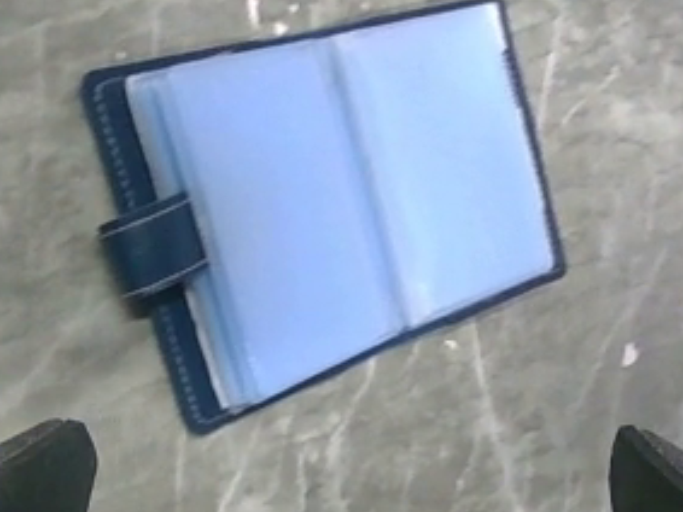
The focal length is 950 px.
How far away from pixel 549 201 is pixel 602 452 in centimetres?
11.1

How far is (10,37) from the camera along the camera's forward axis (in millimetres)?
249

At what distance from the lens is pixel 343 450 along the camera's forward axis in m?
0.303

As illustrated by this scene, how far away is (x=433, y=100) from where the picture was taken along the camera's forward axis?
31.4 centimetres

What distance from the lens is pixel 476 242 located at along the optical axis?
32.0 cm

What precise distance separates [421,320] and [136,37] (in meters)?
0.122

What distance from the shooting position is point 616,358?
1.272ft

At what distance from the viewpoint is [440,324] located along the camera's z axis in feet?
1.059

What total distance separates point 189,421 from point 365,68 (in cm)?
12.1

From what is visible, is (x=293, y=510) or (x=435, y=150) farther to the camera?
(x=435, y=150)

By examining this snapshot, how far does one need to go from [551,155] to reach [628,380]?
0.334 feet

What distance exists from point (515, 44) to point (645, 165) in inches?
3.49

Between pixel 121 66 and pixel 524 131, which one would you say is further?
pixel 524 131

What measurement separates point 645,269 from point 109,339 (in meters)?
0.242

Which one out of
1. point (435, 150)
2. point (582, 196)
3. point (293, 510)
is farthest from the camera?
point (582, 196)

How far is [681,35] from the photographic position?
427 millimetres

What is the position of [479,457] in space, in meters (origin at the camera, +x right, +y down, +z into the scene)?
(0.050, 0.073, 0.338)

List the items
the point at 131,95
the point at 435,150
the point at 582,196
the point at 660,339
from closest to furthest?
the point at 131,95, the point at 435,150, the point at 582,196, the point at 660,339

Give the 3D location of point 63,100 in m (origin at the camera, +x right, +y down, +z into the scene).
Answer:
(-0.073, -0.040, 0.255)

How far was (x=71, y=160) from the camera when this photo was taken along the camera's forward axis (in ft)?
0.838

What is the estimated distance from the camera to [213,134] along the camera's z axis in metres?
0.263

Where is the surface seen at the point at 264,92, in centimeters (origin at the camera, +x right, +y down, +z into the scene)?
(-2.2, -4.6, 27.6)

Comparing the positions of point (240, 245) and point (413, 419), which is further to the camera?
point (413, 419)
